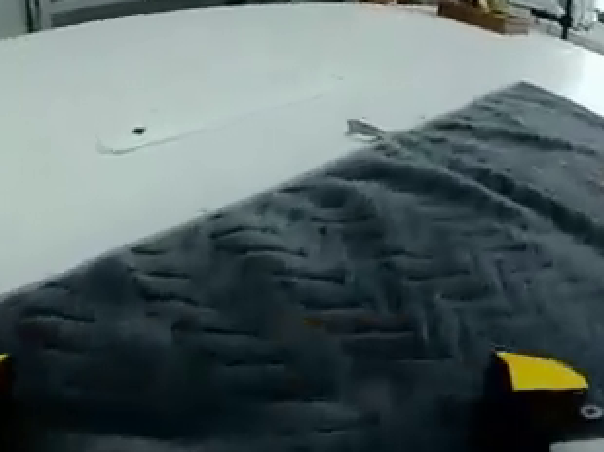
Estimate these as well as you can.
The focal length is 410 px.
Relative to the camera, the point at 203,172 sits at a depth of 24.4 cm.
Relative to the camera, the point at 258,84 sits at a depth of 38.8 cm.
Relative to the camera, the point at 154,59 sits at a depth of 44.8 cm.
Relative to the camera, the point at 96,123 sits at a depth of 29.0 cm.
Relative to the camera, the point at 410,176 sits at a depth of 25.3 cm.
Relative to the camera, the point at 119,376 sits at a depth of 12.3 cm.
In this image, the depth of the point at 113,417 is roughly 11.0 cm.
